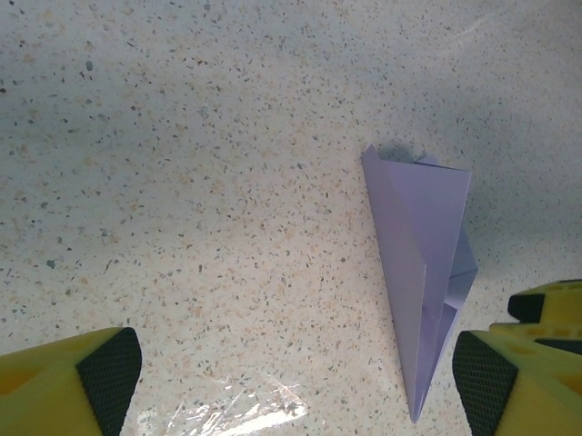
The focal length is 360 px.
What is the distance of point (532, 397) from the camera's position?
0.210ft

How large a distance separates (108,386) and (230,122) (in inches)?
6.91

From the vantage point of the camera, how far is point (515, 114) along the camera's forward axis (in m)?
0.403

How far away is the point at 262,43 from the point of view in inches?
9.57

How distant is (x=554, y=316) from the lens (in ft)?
0.763

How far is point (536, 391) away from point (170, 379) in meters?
0.177

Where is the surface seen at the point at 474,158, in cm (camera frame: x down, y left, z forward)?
(-5.9, -18.4, 35.3)

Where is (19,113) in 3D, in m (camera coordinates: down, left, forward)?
(-0.051, 0.132, 0.170)

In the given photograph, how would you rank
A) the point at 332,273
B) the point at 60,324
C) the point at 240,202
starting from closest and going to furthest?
the point at 60,324, the point at 240,202, the point at 332,273

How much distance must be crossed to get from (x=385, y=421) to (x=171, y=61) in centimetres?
28.7

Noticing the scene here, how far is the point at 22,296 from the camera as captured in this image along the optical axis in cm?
16.3

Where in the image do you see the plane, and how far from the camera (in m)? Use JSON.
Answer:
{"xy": [420, 263], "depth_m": 0.239}

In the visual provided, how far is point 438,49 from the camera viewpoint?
1.129ft

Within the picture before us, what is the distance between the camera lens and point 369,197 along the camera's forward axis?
276 millimetres

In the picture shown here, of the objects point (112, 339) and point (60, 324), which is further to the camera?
point (60, 324)

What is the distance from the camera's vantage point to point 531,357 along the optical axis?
0.073 m

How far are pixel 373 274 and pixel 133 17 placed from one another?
9.11 inches

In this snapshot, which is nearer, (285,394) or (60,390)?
(60,390)
